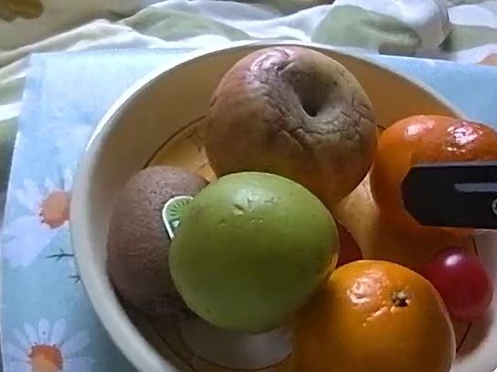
<question>Does the kiwi located at (139,241) need to be pushed right or left to be horizontally centred in the photo?
a. left
b. right</question>
<answer>b</answer>
<question>From the camera's view, to reach the brownish pear-like fruit located at (287,113), which way must the kiwi located at (139,241) travel horizontally?
a. right
b. left</question>
<answer>a</answer>
<question>On screen, relative to the kiwi located at (139,241), is the brownish pear-like fruit located at (287,113) up or down?
a. down
b. up</question>
<answer>b</answer>
<question>In camera-relative terms, what left/right, up/down and forward/back movement carries the brownish pear-like fruit located at (287,113) to the position of the large green apple located at (256,241)?
a. left by 1.5 cm, down by 4.7 cm and back by 4.5 cm
b. left by 1.5 cm, up by 4.7 cm and back by 4.5 cm</question>
<answer>a</answer>
<question>Is the large green apple located at (256,241) narrow enough to fit between fingers with a 11 cm opening?
a. Yes
b. No</question>
<answer>a</answer>
